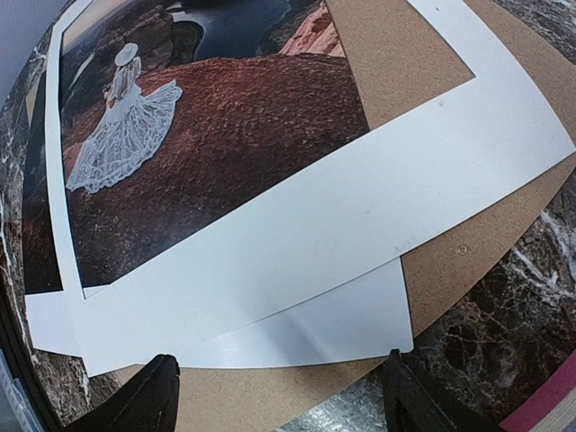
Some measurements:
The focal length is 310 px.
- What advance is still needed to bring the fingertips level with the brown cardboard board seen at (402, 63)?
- Around 0.076 m
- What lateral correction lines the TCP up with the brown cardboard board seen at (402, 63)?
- 0.055 m right
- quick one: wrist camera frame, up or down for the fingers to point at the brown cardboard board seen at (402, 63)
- Up
